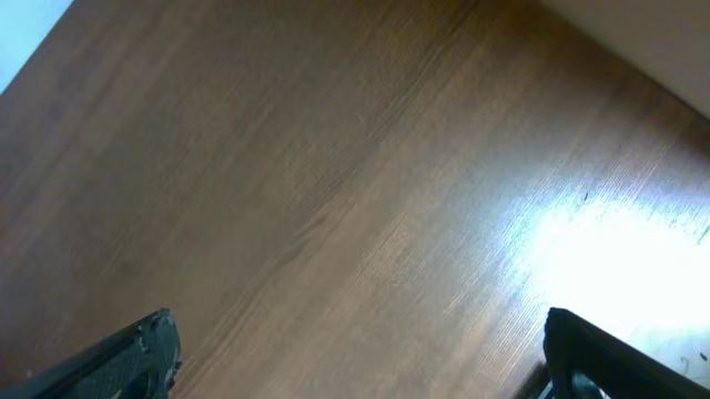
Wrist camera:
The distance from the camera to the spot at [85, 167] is 44.7 centimetres.
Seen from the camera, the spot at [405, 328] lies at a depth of 43.0 centimetres.
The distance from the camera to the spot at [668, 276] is 42.5 centimetres.
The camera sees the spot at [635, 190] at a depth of 43.0 centimetres.
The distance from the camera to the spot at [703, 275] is 42.4 centimetres.
